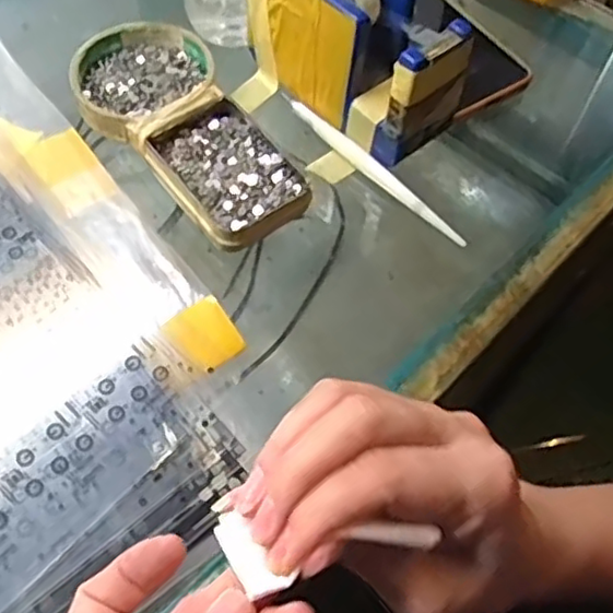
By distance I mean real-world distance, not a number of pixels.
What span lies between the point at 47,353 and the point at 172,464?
79 mm

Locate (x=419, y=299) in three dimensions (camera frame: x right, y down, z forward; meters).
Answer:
(0.091, -0.005, 0.574)

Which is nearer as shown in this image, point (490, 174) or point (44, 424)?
point (44, 424)

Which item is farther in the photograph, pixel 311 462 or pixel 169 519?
pixel 169 519

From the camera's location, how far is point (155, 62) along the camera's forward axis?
43.1 cm

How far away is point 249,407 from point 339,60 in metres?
0.252

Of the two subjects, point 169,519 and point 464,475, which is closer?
point 464,475

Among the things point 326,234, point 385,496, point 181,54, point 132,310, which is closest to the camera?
point 385,496

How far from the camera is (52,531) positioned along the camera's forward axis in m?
0.288

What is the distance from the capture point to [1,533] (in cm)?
28.5

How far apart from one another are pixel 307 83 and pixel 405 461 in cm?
27.0

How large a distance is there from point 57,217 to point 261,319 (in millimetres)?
221

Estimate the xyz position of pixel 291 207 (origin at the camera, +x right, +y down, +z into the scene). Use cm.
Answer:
(-0.8, -5.3, 37.4)

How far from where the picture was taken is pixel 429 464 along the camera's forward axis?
22.1 cm

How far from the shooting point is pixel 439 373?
35.1 cm

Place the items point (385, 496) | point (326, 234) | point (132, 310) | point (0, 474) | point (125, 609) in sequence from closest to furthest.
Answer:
point (385, 496)
point (125, 609)
point (0, 474)
point (132, 310)
point (326, 234)

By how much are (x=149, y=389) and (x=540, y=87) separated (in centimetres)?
56.2

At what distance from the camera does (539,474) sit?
1172 mm

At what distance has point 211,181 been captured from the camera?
1.260ft

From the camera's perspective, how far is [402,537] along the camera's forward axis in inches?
8.66

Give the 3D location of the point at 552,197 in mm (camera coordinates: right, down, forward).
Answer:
(214, -95, 619)

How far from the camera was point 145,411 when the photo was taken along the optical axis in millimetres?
314

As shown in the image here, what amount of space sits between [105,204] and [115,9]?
0.570 meters
